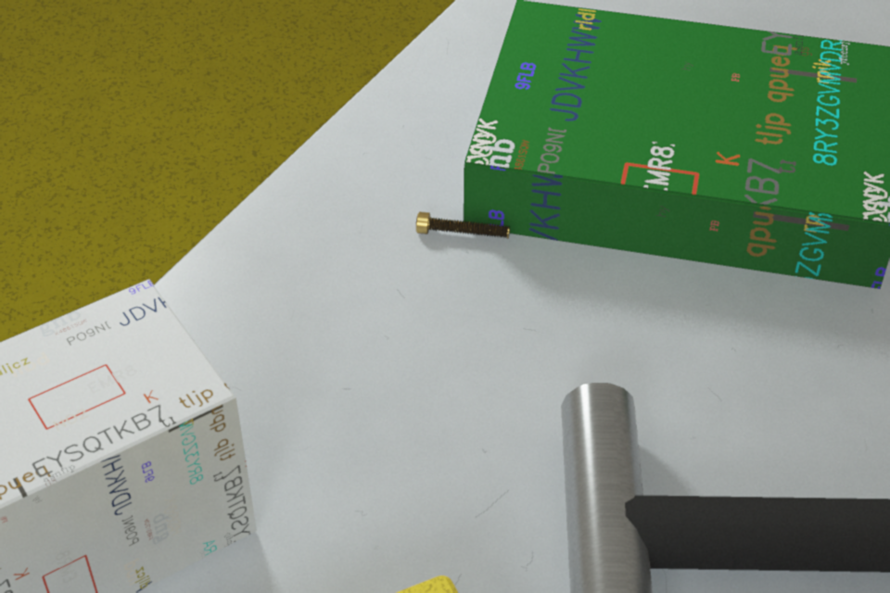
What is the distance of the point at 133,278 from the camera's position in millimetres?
1772

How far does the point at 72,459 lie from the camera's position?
443 millimetres

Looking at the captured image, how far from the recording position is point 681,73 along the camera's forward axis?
639mm

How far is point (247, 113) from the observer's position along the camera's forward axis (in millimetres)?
1994

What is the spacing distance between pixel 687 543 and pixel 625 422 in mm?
51

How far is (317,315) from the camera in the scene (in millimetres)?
586

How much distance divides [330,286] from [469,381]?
76 millimetres

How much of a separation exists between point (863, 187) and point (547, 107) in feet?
0.439

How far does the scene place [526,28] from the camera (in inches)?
26.08

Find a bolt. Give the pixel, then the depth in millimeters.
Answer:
(458, 226), 614 millimeters

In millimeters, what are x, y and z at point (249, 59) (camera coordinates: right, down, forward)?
(-276, -335, 2079)

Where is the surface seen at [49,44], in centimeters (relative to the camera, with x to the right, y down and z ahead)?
(-56.5, -36.0, 210.3)

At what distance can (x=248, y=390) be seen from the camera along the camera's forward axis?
1.833 feet

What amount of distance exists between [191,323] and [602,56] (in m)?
0.216

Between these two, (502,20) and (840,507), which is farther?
(502,20)

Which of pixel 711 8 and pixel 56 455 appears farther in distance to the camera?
pixel 711 8

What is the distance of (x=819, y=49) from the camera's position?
0.651 meters

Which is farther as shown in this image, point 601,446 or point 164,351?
point 601,446
